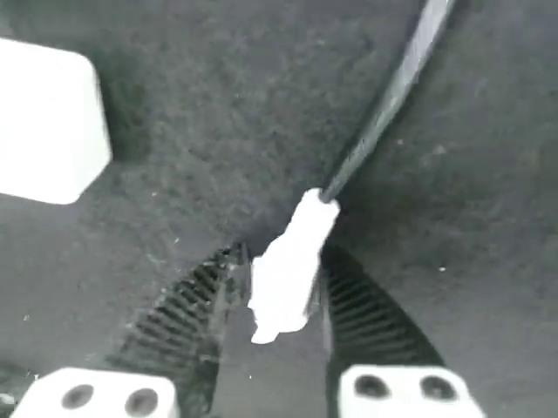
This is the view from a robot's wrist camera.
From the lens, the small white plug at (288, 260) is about 11.1 centimetres away.
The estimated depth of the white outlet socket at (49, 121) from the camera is 8.6 centimetres.
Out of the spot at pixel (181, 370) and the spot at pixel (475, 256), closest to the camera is the spot at pixel (181, 370).
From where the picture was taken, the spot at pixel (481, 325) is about 13.2 centimetres away.
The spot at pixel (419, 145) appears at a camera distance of 9.5 centimetres.
